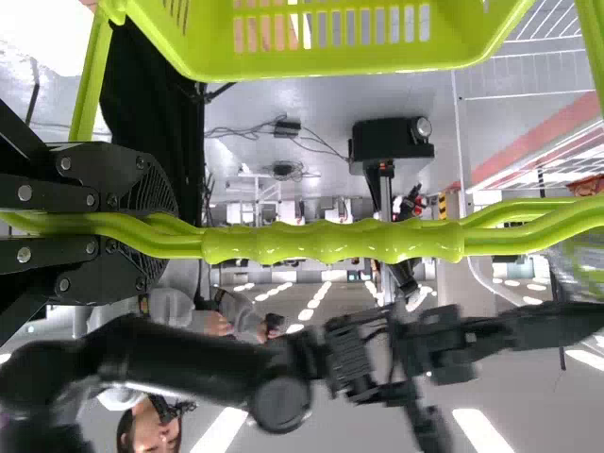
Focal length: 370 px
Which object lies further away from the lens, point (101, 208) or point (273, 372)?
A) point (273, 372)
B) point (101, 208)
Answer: A)
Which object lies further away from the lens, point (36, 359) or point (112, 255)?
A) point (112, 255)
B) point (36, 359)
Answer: B)
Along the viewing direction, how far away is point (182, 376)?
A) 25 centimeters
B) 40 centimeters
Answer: B)
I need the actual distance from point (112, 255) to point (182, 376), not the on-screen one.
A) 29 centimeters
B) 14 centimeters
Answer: A)
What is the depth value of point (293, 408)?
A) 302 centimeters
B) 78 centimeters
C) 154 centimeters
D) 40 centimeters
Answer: D)
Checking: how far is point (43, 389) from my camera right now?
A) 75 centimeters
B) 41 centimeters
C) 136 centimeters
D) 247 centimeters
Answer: B)
